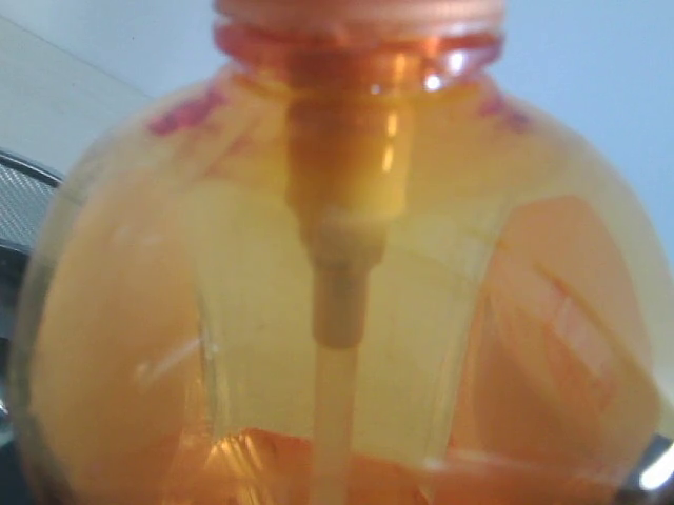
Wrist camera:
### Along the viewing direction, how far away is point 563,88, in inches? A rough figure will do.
17 inches

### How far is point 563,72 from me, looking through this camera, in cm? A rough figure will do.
44 centimeters

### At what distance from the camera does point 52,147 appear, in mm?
372 millimeters

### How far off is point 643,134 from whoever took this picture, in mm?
446 millimeters

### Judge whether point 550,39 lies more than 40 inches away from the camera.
no

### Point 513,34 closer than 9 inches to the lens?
no

